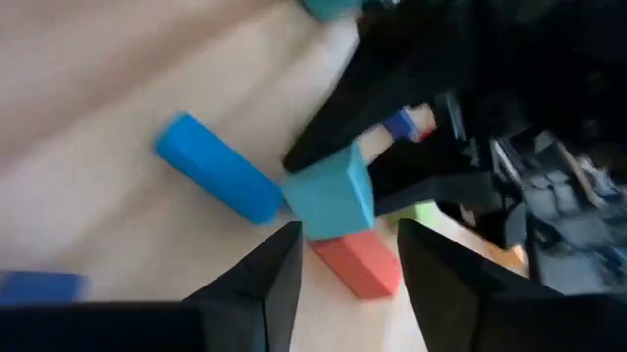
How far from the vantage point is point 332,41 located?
0.347m

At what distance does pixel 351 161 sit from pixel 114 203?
4.42 inches

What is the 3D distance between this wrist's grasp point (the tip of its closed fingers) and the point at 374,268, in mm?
119

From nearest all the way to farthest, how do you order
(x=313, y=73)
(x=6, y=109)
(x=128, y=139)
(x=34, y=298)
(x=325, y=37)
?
(x=34, y=298) → (x=6, y=109) → (x=128, y=139) → (x=313, y=73) → (x=325, y=37)

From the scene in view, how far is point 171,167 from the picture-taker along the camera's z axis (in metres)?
0.173

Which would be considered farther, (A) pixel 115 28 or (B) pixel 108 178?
(A) pixel 115 28

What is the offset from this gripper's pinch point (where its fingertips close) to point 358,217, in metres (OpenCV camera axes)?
(0.006, -0.003, 0.016)

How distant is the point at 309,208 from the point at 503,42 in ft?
0.328

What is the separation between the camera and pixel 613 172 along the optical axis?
11.9cm

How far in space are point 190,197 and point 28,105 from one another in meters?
0.080

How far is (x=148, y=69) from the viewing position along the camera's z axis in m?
0.183

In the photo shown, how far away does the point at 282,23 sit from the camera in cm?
29.4

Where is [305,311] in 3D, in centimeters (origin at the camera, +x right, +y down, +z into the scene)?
(-0.6, 8.4, 20.1)

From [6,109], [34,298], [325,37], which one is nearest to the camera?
[34,298]

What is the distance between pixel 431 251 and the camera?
79 mm

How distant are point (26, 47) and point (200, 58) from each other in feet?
0.295

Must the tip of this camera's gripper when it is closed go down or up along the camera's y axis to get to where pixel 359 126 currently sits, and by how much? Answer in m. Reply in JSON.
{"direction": "up", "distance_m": 0.038}

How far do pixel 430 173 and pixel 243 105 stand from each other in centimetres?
13.8

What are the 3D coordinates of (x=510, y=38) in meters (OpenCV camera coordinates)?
(0.076, -0.054, 0.121)

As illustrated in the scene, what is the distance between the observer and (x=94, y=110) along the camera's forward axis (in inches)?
6.11

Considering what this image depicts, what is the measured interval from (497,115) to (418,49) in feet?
0.184

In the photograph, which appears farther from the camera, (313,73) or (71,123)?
(313,73)

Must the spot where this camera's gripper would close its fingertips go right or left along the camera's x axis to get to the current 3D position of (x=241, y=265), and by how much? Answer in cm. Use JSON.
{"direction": "left", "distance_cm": 2.7}

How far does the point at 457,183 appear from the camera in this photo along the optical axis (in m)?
0.145

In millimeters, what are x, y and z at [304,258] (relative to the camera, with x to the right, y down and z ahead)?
(-7, 54, 215)

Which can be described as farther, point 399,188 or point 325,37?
point 325,37

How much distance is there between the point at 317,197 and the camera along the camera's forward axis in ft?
0.403
